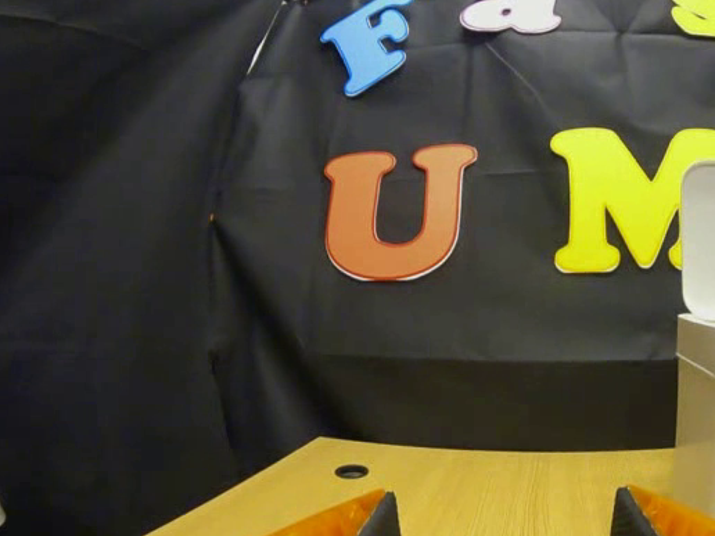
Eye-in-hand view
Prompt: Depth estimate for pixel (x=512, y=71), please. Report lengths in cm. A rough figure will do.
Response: 75

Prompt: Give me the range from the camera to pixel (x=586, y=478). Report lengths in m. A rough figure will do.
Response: 0.47

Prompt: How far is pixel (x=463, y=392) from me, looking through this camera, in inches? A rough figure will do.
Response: 27

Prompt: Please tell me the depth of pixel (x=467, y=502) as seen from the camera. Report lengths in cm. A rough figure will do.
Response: 46

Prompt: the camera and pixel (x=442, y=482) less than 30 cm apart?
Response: No.

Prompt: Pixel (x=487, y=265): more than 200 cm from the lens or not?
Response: No.

